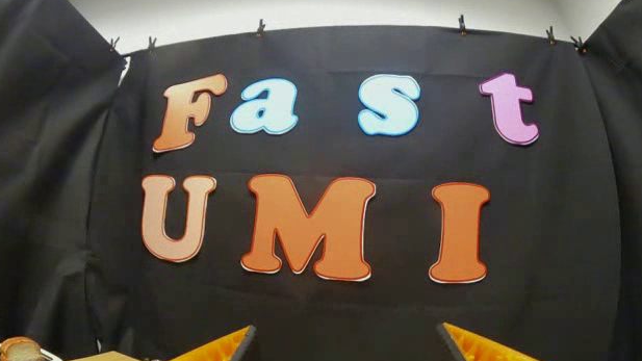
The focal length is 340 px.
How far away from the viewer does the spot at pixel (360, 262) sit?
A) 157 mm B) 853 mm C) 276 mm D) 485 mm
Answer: B)
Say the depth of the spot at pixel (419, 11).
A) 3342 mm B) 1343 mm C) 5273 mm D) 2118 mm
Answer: B)
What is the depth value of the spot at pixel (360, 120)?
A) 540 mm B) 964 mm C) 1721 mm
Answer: B)
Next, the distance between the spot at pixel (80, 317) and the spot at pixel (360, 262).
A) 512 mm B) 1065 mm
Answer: B)
